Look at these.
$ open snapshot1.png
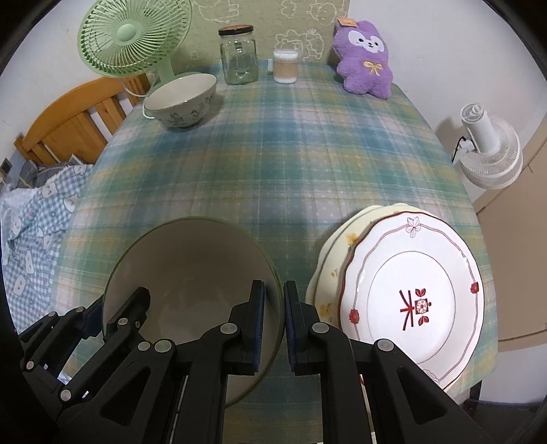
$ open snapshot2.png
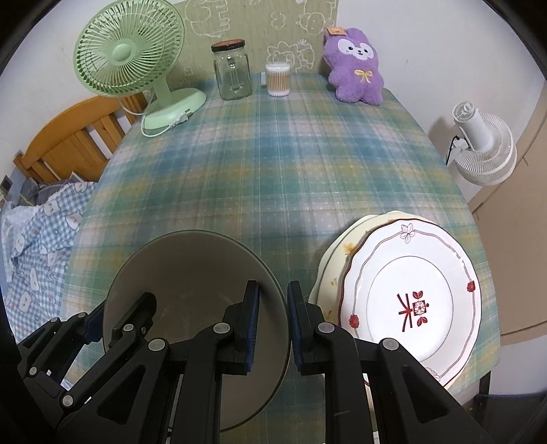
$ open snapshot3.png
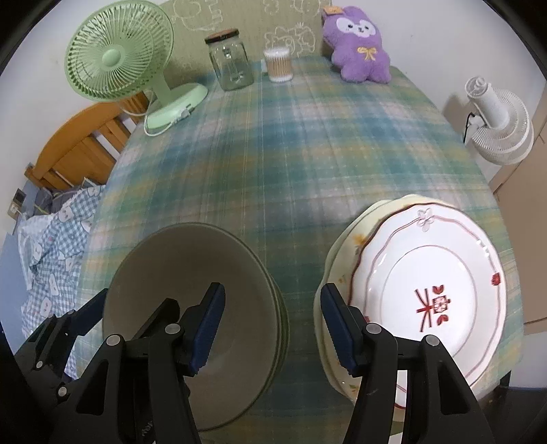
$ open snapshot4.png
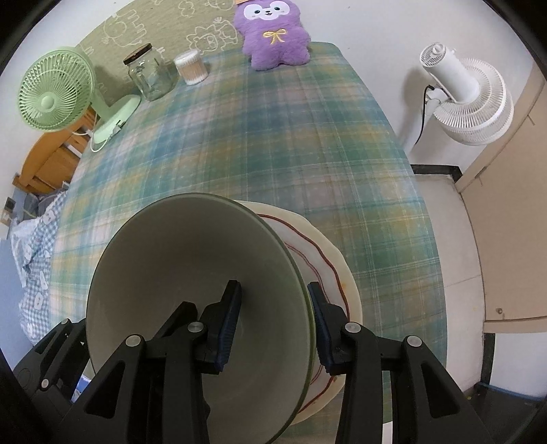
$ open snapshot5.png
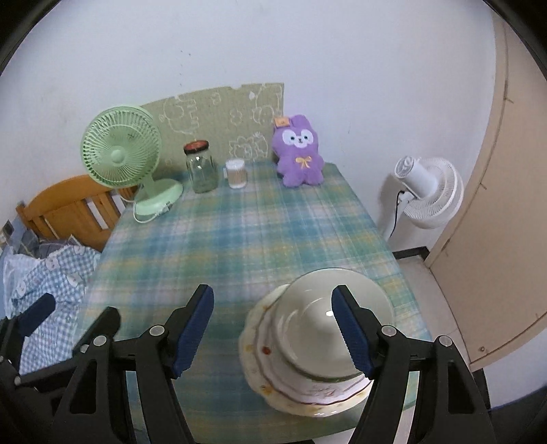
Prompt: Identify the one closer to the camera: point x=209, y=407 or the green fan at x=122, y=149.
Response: point x=209, y=407

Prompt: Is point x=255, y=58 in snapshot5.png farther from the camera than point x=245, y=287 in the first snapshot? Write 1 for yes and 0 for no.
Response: 1

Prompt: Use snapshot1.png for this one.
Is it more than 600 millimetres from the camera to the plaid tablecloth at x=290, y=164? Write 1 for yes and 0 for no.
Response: 0

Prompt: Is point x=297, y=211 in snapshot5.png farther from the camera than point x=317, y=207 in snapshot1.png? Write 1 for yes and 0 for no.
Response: 1

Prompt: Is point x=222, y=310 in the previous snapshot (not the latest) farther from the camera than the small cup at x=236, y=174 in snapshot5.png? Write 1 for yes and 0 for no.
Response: 0

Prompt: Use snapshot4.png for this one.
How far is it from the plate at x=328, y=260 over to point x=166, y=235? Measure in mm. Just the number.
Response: 109

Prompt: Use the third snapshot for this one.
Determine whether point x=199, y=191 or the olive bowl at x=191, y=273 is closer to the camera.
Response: olive bowl at x=191, y=273

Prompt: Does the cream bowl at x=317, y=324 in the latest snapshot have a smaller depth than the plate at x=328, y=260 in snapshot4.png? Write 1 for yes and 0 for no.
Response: 0

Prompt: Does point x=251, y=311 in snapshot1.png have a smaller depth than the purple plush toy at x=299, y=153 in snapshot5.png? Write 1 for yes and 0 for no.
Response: 1

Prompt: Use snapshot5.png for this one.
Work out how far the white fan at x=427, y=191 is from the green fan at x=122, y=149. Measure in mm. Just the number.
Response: 893

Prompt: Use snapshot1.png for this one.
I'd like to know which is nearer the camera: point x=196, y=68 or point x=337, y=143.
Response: point x=337, y=143

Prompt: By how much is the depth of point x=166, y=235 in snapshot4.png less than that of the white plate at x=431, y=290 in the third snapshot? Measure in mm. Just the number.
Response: 37

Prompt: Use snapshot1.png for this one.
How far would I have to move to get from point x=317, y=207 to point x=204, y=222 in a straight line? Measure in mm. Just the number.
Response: 139

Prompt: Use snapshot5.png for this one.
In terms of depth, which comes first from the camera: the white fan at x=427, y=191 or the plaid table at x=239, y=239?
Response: plaid table

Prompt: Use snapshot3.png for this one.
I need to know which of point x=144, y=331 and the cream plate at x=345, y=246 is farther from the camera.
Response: cream plate at x=345, y=246

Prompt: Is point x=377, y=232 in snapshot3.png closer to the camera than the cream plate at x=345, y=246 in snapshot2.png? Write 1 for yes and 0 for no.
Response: 1

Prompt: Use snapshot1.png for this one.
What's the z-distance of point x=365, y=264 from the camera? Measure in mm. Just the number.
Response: 160

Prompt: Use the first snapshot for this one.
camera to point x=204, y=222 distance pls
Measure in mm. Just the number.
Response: 141

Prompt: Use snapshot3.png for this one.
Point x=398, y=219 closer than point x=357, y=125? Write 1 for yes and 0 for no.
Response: 1

